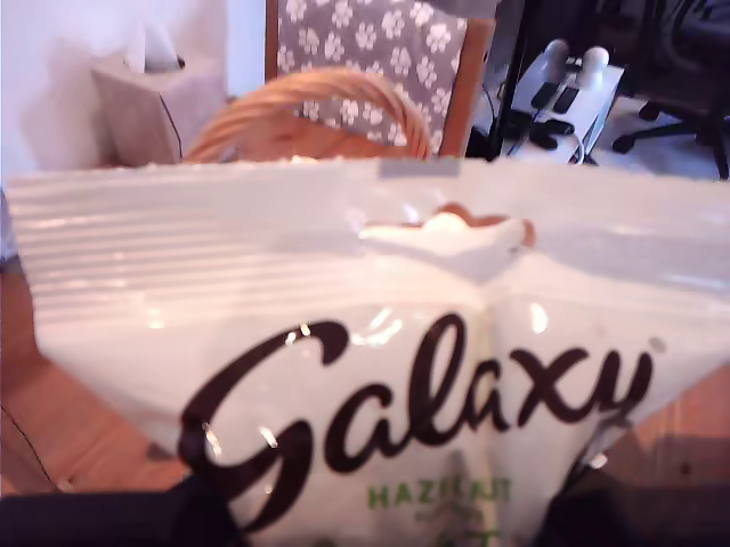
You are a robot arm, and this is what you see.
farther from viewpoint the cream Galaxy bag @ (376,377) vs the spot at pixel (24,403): The spot at pixel (24,403).
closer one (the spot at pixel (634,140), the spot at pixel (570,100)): The spot at pixel (570,100).
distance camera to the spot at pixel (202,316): 66 millimetres.
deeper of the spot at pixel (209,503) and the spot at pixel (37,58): The spot at pixel (37,58).
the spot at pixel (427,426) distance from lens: 68 millimetres.
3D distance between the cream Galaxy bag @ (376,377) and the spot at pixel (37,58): 653 millimetres.
